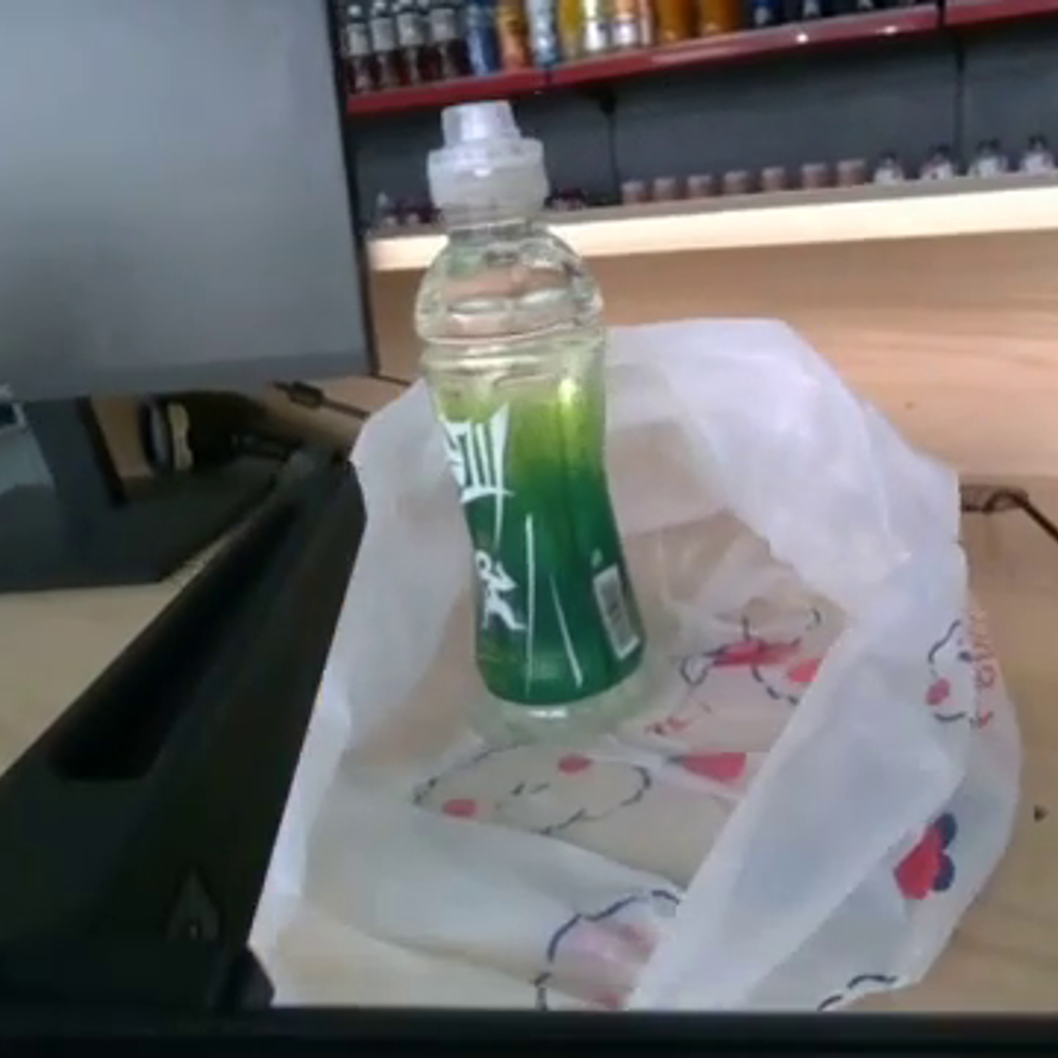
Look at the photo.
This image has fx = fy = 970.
Query: Give me the signed offset of the bottle from the camera along each of the axes x forward, y right, z down, in millimetres.
Result: (349, -60, -78)
Query: Determine the 3D coordinates of the green label in the camera frame, defined as x forward, y right, z down, and express them in millimetres.
Result: (387, -49, 30)
